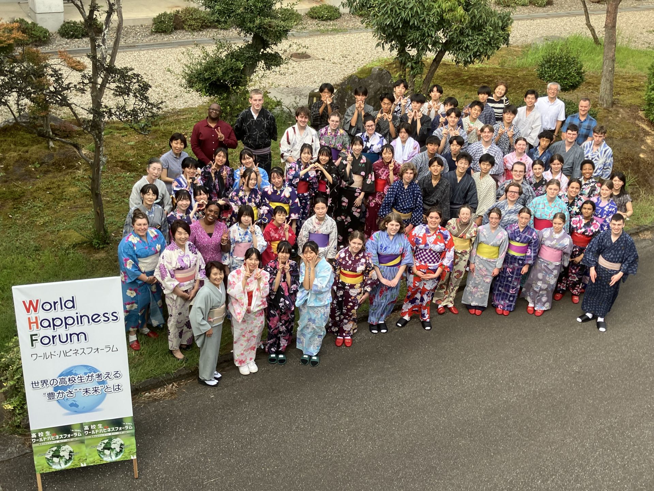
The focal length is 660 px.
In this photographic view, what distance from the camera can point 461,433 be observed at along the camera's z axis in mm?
6645

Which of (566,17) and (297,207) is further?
(566,17)

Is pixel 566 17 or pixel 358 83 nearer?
pixel 358 83

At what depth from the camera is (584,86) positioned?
14.7 metres

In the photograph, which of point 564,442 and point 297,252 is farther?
point 297,252

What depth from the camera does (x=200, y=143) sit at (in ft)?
31.5

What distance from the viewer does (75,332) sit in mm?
5793

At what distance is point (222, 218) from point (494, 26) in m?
6.56

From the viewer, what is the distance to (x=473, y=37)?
11.7m

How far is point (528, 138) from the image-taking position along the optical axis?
10.8m

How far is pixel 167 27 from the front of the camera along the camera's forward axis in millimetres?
19125

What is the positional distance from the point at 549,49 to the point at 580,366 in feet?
37.8

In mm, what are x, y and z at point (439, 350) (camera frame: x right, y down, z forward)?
(1360, 1265, 7965)

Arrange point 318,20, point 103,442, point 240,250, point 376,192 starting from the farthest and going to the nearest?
1. point 318,20
2. point 376,192
3. point 240,250
4. point 103,442

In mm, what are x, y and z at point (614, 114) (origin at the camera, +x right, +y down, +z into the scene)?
(5833, -2652, 13344)

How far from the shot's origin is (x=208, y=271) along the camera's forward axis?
6.91 meters

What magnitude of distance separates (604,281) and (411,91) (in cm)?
645

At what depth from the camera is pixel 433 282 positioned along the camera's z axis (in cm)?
834

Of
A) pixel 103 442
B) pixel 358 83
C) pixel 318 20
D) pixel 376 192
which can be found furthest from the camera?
pixel 318 20

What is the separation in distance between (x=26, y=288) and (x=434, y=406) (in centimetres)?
418

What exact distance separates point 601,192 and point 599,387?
2718 mm

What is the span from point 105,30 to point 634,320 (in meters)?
7.84

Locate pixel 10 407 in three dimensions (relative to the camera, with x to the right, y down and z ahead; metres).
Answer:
(-3.19, 1.63, 6.62)
